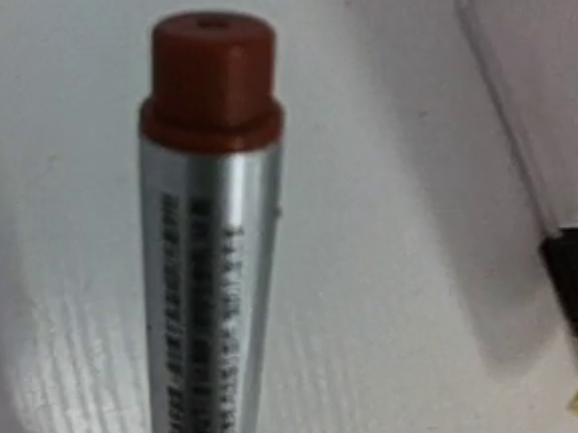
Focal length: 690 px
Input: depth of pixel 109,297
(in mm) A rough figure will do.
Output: 163 mm
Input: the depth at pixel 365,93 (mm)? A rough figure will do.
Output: 204 mm
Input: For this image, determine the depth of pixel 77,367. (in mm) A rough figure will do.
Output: 159 mm
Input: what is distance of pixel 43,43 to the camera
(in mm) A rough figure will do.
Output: 153 mm
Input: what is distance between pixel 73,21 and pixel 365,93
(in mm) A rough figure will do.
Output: 90 mm
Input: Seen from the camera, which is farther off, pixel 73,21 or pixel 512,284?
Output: pixel 512,284
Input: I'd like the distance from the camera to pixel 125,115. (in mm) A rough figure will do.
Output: 165 mm
